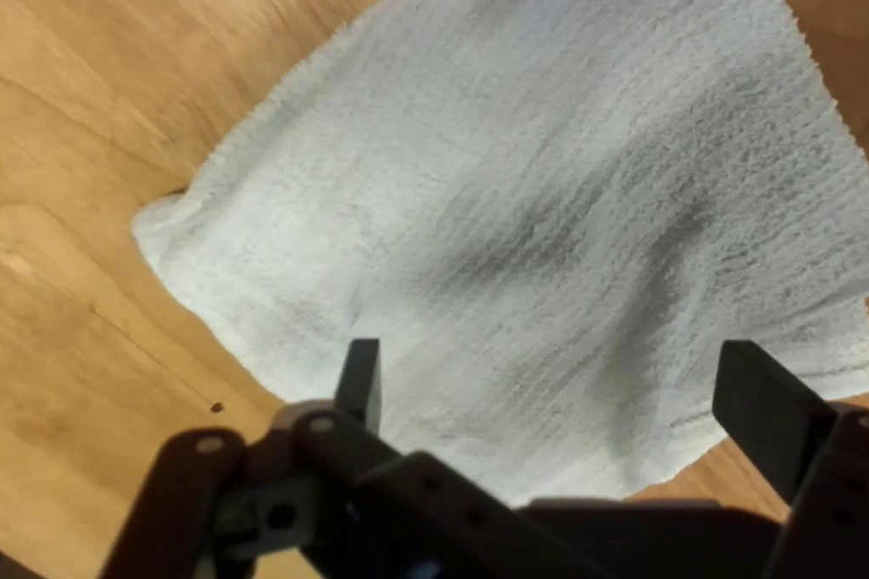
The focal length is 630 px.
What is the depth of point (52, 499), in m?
0.290
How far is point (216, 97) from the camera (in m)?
0.202
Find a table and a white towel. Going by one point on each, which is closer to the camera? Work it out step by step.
Table: pixel (11, 288), depth ≈ 23.7 cm
White towel: pixel (515, 220), depth ≈ 20.1 cm
Depths: 20.1 < 23.7
Closer to the camera: white towel
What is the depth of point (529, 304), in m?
0.215
